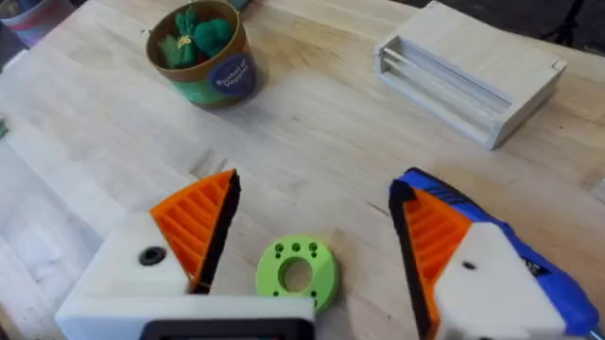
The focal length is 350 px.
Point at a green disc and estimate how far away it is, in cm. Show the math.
Pixel: (295, 248)
Edges: (260, 258), (336, 281)
Apparent size = √((336 - 260)² + (281 - 258)²) = 79 px
Physical size ≈ 8.7 cm
Distance from the camera = focal length × physical size / apparent size = 350 × 8.7 / 79 = 38.5 cm
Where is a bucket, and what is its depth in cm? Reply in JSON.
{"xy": [215, 83], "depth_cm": 46.5}
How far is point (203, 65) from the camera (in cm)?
43.2
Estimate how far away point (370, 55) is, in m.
0.511
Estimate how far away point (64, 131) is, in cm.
58.1
